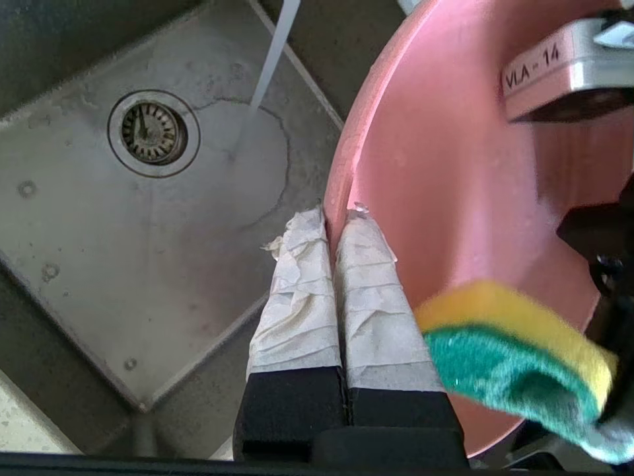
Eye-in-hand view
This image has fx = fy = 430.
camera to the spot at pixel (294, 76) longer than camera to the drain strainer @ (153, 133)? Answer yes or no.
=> yes
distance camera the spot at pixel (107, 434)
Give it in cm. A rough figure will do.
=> 38
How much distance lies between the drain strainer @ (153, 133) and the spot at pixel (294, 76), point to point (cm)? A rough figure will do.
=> 23
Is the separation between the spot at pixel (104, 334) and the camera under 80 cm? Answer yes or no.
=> yes
